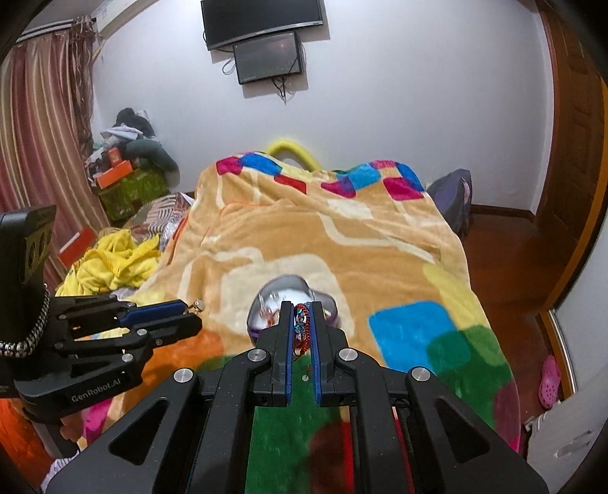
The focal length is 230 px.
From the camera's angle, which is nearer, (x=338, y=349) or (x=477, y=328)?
(x=338, y=349)

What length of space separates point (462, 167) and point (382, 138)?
2.005ft

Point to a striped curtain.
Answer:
(42, 133)

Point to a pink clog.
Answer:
(549, 382)

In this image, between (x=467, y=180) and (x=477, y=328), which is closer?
(x=477, y=328)

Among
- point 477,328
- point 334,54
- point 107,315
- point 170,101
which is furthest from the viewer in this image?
point 170,101

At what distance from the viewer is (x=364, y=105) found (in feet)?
3.783

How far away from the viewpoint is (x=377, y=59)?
3.109ft

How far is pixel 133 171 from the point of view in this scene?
1316 millimetres

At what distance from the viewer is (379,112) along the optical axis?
1.162 meters

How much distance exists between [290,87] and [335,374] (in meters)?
1.495

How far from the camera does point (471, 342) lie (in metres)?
0.201

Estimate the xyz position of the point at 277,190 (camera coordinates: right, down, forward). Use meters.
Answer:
(-0.052, -0.166, 0.632)

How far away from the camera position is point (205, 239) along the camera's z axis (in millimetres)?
567

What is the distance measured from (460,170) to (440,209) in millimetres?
302

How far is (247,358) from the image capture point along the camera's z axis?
7.6cm

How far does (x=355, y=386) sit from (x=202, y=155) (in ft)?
5.894

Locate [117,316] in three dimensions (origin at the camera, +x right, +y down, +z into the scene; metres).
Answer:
(-0.137, 0.050, 0.136)

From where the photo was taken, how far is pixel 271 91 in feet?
3.909
